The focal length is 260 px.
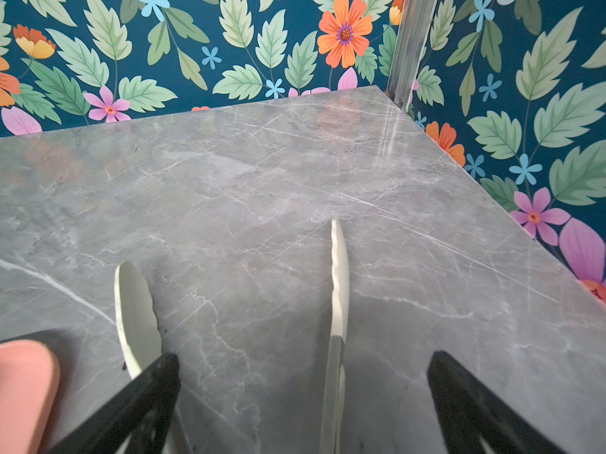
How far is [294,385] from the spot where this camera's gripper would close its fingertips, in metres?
0.078

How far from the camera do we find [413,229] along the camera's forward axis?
0.235m

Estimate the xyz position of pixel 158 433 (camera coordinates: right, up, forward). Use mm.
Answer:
(-45, -60, 80)

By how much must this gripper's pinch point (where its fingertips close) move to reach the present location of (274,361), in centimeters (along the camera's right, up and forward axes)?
(-1.8, -3.4, 7.4)

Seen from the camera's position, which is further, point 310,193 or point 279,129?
point 279,129

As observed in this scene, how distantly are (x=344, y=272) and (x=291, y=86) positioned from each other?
34.4 centimetres

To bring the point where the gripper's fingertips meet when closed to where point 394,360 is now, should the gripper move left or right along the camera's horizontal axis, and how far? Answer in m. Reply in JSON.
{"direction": "right", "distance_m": 0.060}

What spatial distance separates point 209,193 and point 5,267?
0.578 feet

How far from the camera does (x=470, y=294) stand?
194 millimetres

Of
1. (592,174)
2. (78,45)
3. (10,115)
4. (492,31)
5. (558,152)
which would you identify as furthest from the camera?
(10,115)

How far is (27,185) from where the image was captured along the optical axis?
0.287 metres

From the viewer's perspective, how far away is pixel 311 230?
23.8 cm

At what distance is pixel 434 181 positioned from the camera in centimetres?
27.4

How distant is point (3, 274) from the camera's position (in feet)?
0.708

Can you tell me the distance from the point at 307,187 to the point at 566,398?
0.236 meters

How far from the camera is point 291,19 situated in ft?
1.186

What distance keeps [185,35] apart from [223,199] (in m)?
0.251

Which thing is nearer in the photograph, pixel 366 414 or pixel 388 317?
pixel 366 414

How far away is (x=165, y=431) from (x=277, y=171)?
0.241 metres

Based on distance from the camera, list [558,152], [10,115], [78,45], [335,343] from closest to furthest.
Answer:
[335,343], [558,152], [78,45], [10,115]

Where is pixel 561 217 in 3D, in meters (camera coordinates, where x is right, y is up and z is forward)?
(0.264, 0.009, 0.259)

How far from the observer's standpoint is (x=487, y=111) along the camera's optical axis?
31.5 cm

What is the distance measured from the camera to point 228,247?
22.8cm

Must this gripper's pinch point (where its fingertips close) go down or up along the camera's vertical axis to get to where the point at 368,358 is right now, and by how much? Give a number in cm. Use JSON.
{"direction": "down", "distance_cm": 3.2}

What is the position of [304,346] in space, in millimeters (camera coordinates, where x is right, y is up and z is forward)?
(2, -75, 175)

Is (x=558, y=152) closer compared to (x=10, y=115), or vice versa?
(x=558, y=152)

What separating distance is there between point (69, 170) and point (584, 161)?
544 mm
